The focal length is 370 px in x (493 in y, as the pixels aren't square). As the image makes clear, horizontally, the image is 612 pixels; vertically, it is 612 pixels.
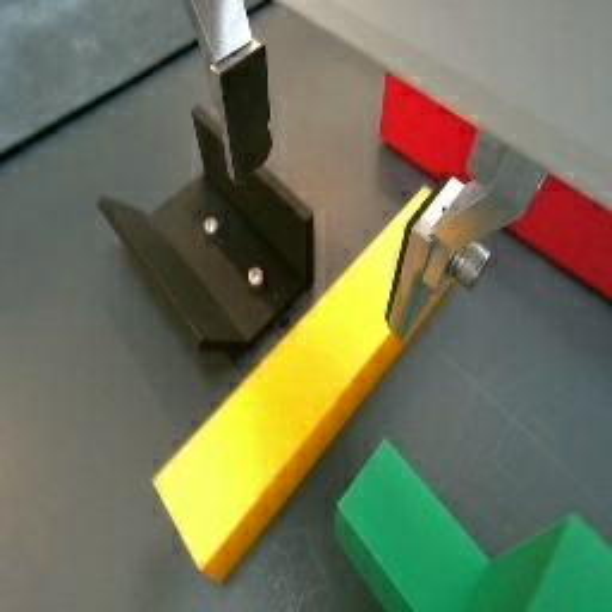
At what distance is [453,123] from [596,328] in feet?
0.443

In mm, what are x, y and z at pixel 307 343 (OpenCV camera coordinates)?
(4, 14, 192)

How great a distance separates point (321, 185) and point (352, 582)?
0.210 m

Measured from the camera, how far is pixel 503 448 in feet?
0.655

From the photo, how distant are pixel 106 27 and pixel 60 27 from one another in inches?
1.53

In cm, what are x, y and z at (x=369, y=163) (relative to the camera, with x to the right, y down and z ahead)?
(5.8, -8.8, 30.7)

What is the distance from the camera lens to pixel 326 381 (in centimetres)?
18.2

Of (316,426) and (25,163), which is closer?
(316,426)

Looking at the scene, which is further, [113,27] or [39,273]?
[113,27]

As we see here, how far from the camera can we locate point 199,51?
1.318 ft

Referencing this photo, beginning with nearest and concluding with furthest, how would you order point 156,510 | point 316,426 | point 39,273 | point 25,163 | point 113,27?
1. point 316,426
2. point 156,510
3. point 39,273
4. point 25,163
5. point 113,27

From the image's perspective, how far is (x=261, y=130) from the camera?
0.565 ft

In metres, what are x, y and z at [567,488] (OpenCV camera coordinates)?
(0.138, 0.071, 0.189)

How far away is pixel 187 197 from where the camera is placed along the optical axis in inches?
11.36

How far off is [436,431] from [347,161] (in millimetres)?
180

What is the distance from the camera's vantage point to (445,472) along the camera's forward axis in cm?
19.6

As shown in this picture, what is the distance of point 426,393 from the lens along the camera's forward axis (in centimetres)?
21.6

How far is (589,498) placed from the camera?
0.187 meters

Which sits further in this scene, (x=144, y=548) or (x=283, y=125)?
(x=283, y=125)

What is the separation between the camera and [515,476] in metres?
0.193

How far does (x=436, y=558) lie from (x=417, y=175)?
0.732ft

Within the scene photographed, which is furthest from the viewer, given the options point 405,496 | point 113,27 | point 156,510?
point 113,27

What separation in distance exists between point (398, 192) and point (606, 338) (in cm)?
15.2
